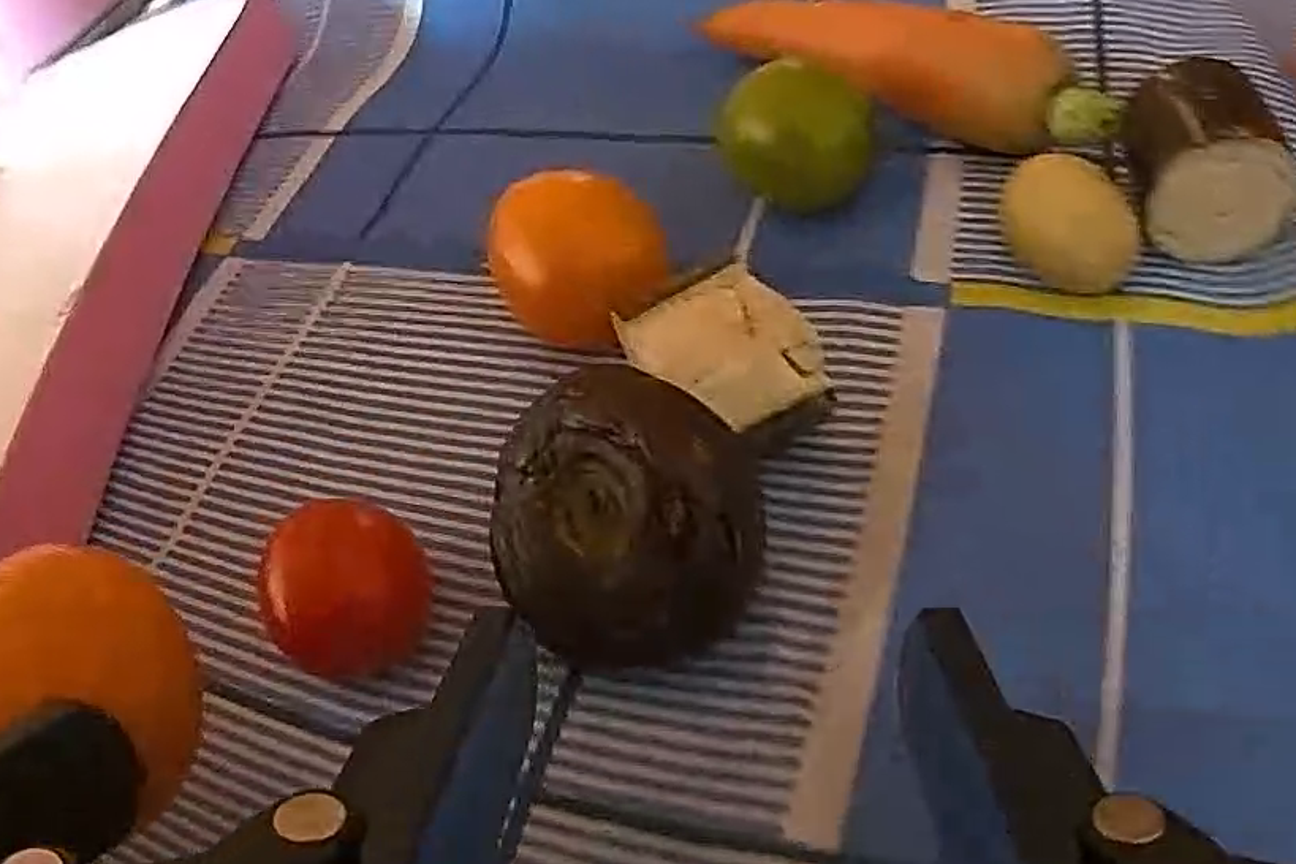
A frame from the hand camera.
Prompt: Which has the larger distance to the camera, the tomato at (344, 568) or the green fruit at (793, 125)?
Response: the green fruit

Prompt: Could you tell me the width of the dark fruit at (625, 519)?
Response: about 1.5 inches

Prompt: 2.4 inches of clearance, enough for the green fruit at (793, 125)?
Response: yes

